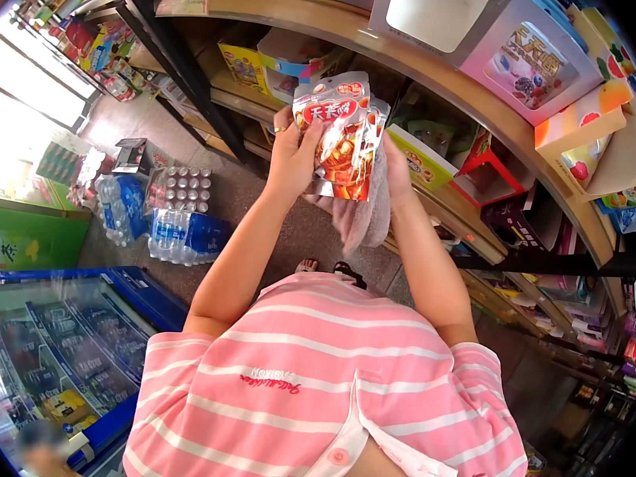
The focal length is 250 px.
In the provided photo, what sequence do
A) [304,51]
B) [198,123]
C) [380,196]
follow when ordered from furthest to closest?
1. [198,123]
2. [304,51]
3. [380,196]

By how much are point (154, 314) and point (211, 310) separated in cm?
101.4

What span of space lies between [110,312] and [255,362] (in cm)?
116.8

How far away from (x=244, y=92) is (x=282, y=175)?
370 mm

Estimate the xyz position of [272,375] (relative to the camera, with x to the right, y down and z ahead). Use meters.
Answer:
(-0.036, 0.110, 0.171)

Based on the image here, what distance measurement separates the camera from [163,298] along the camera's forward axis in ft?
3.55

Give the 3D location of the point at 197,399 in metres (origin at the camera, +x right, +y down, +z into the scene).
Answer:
(-0.091, 0.124, 0.140)

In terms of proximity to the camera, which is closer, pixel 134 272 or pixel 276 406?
pixel 276 406

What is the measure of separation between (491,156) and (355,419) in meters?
0.41

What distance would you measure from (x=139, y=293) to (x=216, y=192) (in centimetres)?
72.9

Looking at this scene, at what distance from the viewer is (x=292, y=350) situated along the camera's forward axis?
0.647 ft

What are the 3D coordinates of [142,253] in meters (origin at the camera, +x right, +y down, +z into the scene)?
(-1.107, 0.098, 1.250)

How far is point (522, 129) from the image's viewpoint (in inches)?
6.55

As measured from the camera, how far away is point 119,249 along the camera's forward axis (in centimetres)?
127.2

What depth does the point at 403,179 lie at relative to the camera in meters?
0.28

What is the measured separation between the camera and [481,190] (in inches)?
18.93

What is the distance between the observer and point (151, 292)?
106.2cm

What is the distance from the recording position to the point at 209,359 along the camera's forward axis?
0.18m

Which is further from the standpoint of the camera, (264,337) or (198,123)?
(198,123)

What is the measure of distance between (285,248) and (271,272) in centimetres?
15.5

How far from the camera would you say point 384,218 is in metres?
0.30

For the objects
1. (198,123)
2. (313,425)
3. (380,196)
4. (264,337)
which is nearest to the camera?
(313,425)
